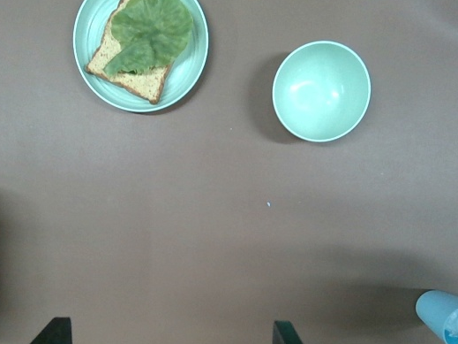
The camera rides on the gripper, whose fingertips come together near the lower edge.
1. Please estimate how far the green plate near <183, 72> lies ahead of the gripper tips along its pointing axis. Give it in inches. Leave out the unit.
14.7
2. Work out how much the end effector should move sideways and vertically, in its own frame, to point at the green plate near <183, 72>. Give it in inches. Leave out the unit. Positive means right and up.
[-0.3, 9.3]
